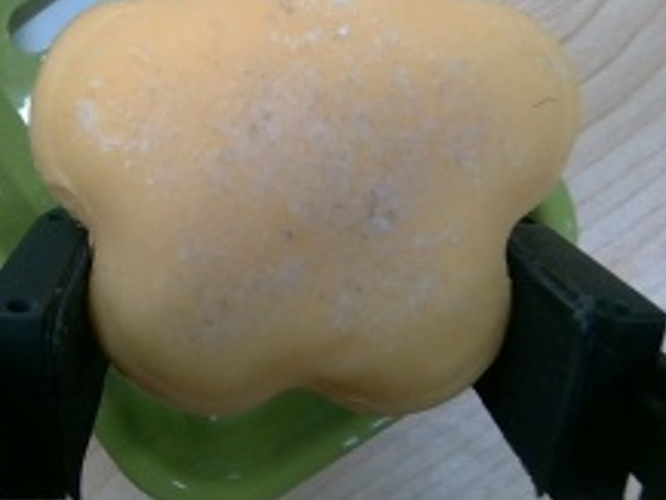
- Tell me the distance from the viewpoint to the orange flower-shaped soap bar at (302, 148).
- 7 centimeters.
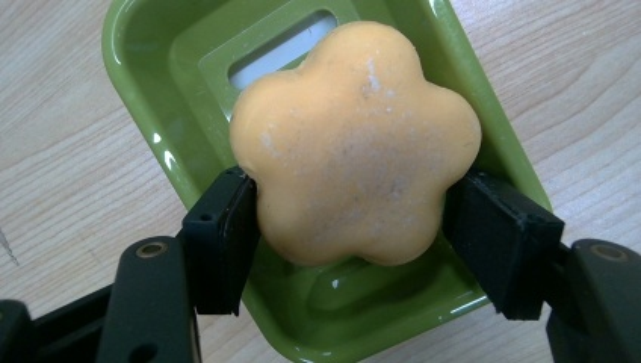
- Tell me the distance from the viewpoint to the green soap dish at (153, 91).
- 10 centimeters.
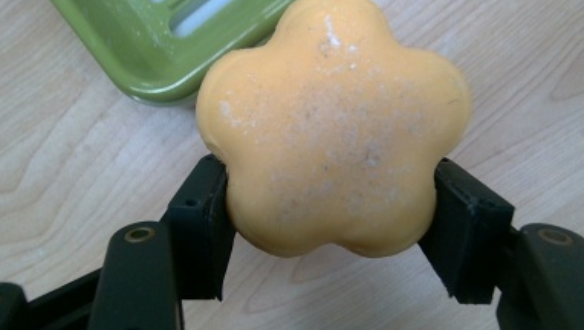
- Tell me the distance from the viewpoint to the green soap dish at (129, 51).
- 13 centimeters.
